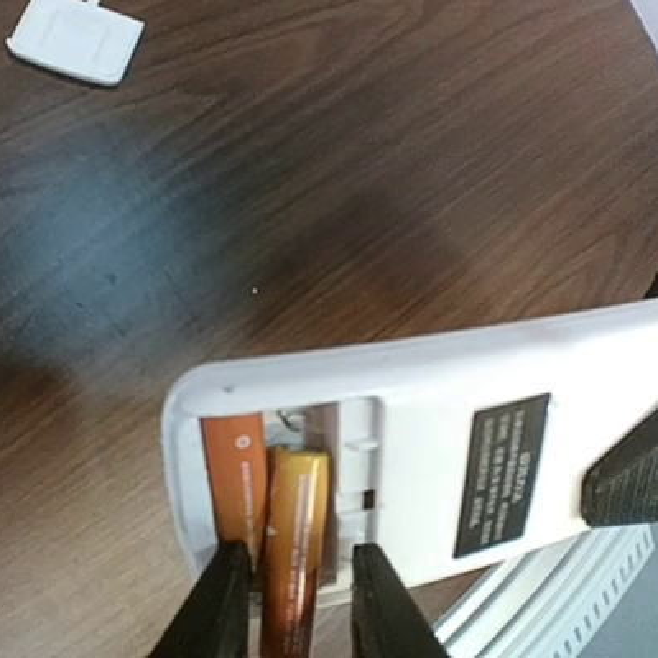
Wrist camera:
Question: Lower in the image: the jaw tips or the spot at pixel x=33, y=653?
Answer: The spot at pixel x=33, y=653.

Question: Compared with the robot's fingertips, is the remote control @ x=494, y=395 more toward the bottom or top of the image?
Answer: Top.

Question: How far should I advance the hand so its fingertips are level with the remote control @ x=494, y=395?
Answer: 0.010 metres.

